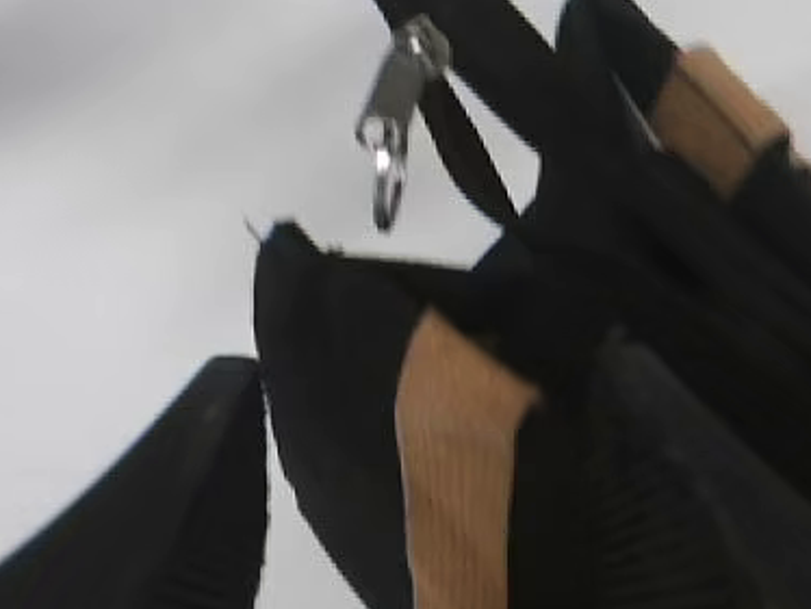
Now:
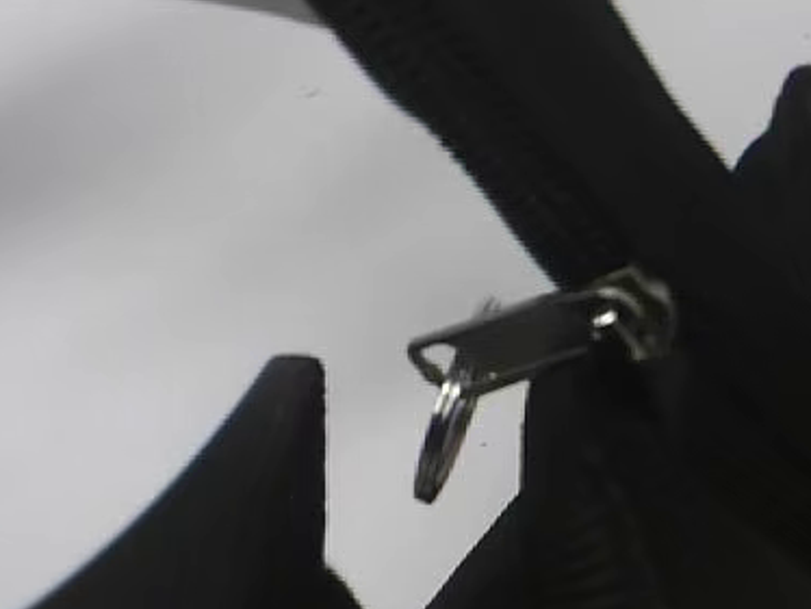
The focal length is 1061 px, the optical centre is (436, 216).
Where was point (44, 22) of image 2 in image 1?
out of view
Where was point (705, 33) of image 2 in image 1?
out of view
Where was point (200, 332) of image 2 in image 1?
[168, 204]
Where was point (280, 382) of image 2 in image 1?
on the gripper
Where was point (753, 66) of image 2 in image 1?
out of view
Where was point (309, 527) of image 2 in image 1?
on the gripper
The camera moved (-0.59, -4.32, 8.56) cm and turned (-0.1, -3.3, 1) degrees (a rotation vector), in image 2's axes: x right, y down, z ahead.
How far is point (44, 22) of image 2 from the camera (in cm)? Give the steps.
In image 1: out of view, so can't triangulate
Depth by eye: about 43.2 cm
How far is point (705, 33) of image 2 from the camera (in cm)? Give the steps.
In image 1: out of view, so can't triangulate
Depth by eye: about 39.0 cm
